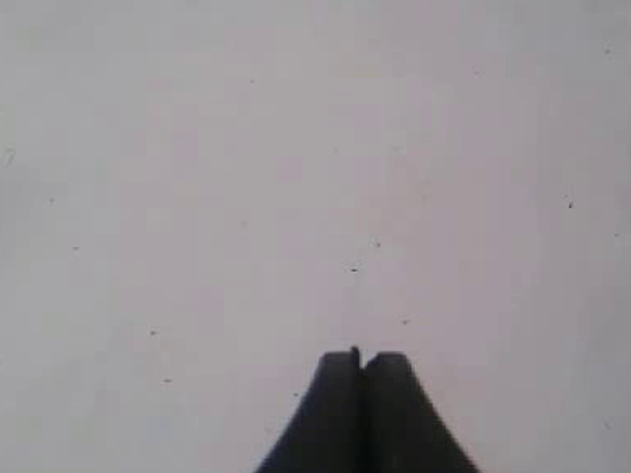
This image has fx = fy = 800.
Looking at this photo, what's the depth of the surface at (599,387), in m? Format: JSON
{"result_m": 0.259}
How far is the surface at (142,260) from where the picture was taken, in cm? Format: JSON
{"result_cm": 38.4}
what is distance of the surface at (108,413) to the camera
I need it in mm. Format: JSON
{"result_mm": 322}
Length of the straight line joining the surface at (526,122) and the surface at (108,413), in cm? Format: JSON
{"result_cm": 22.1}
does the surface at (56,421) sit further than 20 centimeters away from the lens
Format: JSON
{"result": true}
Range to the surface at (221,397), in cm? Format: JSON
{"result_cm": 31.0}
